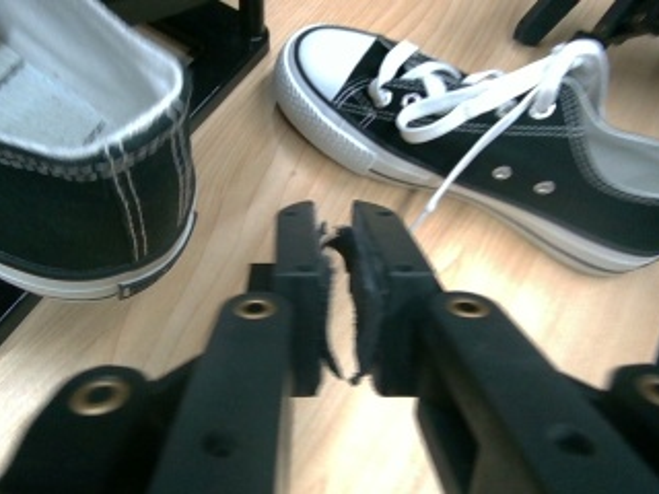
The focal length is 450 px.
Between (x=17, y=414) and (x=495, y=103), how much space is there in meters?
0.28

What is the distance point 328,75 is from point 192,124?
3.55 inches

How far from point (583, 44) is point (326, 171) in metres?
0.15

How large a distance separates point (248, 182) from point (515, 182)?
0.15 meters

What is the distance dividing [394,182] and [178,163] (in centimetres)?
19.2

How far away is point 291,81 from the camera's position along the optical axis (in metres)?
0.26

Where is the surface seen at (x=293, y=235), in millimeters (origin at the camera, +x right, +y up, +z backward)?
(-9, 3, -103)

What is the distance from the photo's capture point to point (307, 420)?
0.23 m

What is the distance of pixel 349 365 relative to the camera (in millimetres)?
239

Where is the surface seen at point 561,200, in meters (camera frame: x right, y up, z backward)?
(0.121, 0.024, -0.242)

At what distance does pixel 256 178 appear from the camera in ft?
0.90

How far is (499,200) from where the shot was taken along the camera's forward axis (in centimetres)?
25.8

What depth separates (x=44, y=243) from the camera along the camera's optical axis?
0.327ft

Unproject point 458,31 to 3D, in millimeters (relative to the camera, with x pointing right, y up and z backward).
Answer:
(97, 163, -344)

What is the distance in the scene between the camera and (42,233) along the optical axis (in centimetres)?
9.7

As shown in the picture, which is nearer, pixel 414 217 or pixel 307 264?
pixel 307 264

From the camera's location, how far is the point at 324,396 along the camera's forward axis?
0.761 feet

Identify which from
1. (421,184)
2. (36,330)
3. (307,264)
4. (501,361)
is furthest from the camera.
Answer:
(421,184)

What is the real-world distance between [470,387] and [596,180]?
0.21m

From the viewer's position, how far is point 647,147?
0.775 feet

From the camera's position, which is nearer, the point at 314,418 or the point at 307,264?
the point at 307,264

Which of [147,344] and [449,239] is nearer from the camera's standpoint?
[147,344]

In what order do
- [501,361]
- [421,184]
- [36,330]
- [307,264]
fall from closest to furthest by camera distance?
[501,361] → [307,264] → [36,330] → [421,184]
